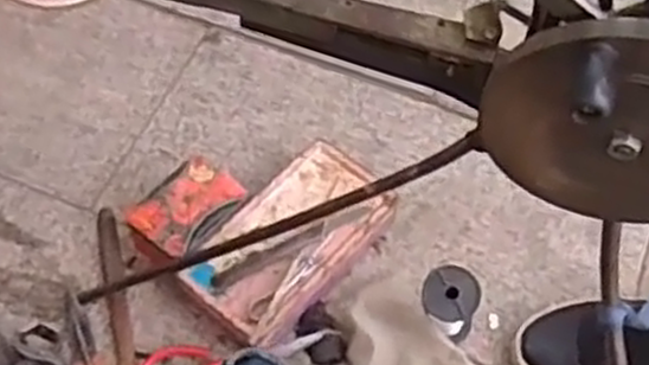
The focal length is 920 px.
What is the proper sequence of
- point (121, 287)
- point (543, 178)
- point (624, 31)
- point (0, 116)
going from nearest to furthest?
point (624, 31)
point (543, 178)
point (121, 287)
point (0, 116)

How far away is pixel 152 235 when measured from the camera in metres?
0.99

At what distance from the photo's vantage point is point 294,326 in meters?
0.99

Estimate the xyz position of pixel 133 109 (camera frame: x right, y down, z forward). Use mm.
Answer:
(-237, -90, 1148)

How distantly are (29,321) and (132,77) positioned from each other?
1.129 ft

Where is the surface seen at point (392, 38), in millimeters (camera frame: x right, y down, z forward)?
(43, -90, 570)

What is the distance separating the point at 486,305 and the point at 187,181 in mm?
356

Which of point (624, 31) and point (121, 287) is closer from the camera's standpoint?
point (624, 31)

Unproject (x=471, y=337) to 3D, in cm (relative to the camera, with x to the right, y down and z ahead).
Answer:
(15.9, 16.7, 98.4)

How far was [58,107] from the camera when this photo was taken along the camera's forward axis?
115.9 centimetres

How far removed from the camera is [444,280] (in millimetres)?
919

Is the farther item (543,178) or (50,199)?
(50,199)

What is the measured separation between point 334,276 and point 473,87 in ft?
1.57

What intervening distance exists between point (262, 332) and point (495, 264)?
0.28 metres

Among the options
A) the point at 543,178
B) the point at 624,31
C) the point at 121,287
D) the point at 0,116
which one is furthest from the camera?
the point at 0,116

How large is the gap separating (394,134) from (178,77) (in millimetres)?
288

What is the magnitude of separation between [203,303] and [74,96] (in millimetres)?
362

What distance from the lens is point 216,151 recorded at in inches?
43.88

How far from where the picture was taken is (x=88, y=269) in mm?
1032

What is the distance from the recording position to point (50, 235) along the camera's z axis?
41.68 inches

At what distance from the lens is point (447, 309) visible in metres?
0.91

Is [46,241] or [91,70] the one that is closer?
[46,241]

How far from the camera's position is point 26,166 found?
1.11 metres
